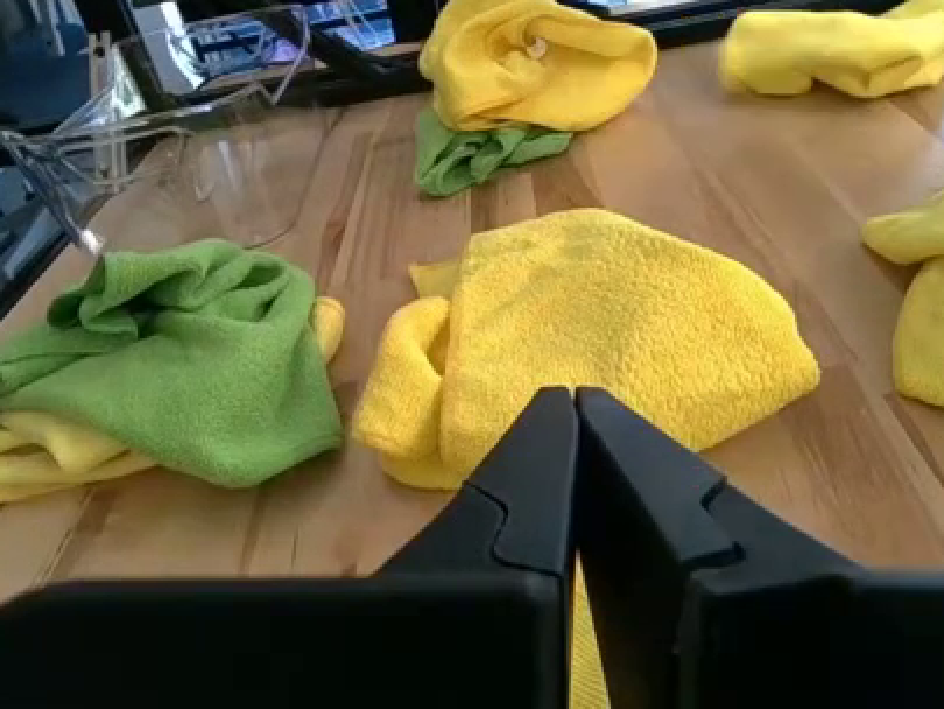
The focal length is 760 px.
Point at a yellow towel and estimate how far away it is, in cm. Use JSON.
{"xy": [527, 64], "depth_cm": 55.3}
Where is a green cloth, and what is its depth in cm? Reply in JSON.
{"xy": [171, 357], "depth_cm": 34.0}
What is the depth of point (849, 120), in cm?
53.6
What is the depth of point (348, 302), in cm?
44.6
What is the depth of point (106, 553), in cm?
31.5
